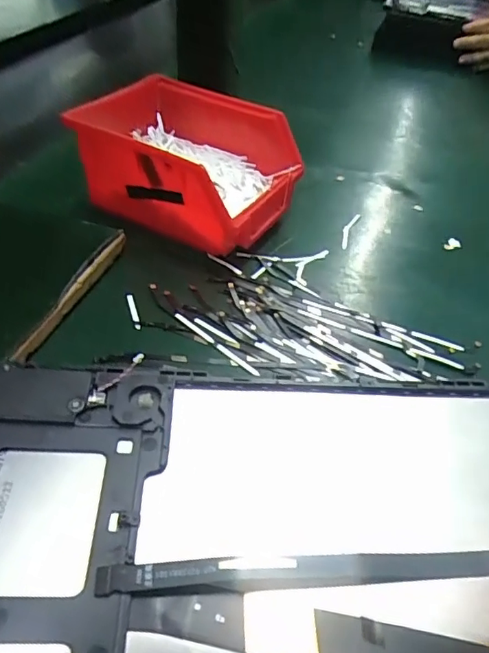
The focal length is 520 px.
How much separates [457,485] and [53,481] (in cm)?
13.0

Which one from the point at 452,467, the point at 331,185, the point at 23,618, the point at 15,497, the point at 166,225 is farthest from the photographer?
the point at 331,185

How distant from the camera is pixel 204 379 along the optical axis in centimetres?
18.4

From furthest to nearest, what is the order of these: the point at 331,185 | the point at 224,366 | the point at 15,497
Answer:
the point at 331,185, the point at 224,366, the point at 15,497

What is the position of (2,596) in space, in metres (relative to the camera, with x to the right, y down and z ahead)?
(-0.060, 0.067, 0.130)

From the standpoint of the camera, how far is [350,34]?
0.767 metres

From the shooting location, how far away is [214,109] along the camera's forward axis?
1.301 ft

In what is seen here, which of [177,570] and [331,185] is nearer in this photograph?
[177,570]

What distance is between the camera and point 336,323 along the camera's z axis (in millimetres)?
328

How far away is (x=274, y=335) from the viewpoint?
315 millimetres

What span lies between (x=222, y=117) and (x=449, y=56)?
479mm

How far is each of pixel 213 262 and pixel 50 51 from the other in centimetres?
57.6

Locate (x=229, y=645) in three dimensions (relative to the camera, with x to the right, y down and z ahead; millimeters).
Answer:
(-4, 78, 128)

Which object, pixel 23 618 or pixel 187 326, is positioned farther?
pixel 187 326

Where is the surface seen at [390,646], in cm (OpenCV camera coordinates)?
(3.6, 8.0, 13.0)

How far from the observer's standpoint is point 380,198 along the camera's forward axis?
44.6 centimetres

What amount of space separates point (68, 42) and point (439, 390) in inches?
29.26

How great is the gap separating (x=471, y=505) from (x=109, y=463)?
117 millimetres

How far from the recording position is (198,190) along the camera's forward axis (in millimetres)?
332

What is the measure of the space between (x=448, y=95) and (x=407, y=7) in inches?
6.97

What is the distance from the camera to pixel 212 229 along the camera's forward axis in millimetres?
345

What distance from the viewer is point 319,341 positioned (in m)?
0.315

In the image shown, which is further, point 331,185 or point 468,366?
point 331,185
